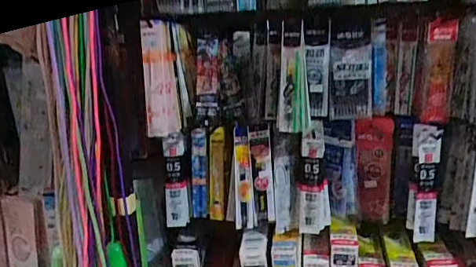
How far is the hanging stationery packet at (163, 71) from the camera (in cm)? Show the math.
Endpoints: (156, 20), (164, 137)
Physical size ≈ 18.4 cm
Size in the image = sqrt((164 - 156)^2 + (137 - 20)^2) = 117 px
Focal length ≈ 450 px
Depth = focal length * physical size / size in the image = 450 * 18.4 / 117 = 70.8 cm
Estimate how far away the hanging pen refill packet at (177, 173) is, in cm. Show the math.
Endpoints: (173, 132), (178, 227)
Physical size ≈ 17.3 cm
Size in the image = sqrt((178 - 173)^2 + (227 - 132)^2) = 95 px
Depth = focal length * physical size / size in the image = 450 * 17.3 / 95 = 81.9 cm
